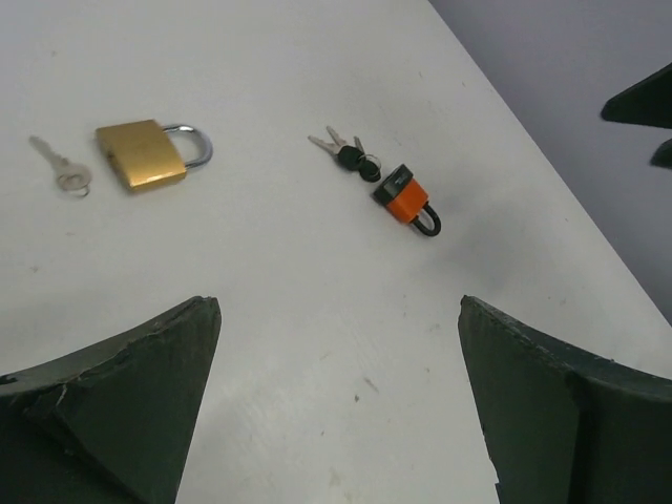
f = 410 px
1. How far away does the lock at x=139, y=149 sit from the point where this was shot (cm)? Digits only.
26.8
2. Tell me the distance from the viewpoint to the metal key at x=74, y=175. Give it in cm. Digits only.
25.6
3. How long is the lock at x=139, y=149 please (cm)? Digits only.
7.4
